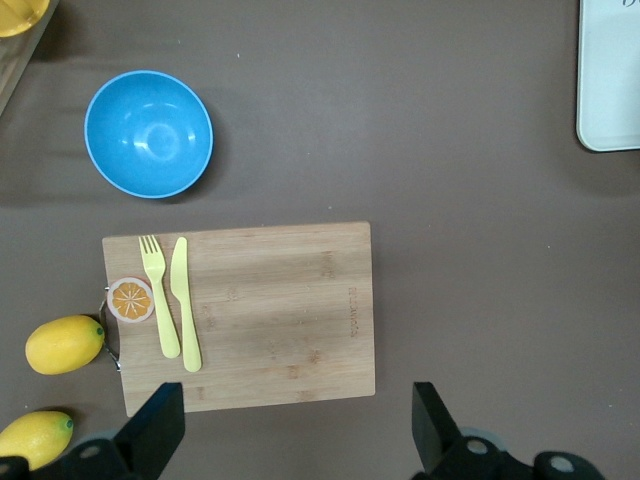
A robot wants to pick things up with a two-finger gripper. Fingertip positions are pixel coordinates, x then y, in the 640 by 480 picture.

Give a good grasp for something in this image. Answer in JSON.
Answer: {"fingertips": [[45, 312], [94, 368]]}

